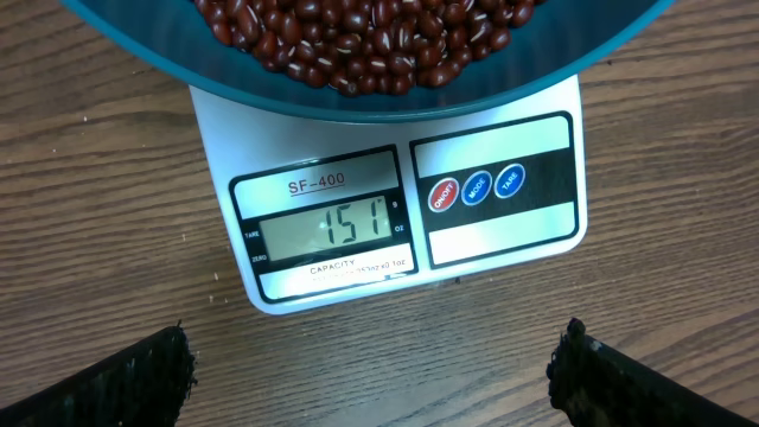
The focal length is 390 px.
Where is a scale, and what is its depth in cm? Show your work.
Location: (372, 209)
Edges: (219, 200), (585, 190)
Apparent size = sqrt((585 - 219)**2 + (200 - 190)**2) = 366 px
Real size ~ 15.4 cm
Distance from the camera = focal length * real size / apparent size = 390 * 15.4 / 366 = 16.4 cm
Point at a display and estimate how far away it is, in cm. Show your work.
Location: (344, 224)
Edges: (264, 242), (387, 215)
Apparent size = sqrt((387 - 264)**2 + (242 - 215)**2) = 126 px
Real size ~ 5.2 cm
Distance from the camera = focal length * real size / apparent size = 390 * 5.2 / 126 = 16.1 cm
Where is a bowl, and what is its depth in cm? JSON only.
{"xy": [575, 30], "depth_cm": 9.2}
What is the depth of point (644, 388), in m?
0.068
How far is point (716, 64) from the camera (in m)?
0.182
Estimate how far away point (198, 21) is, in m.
0.111
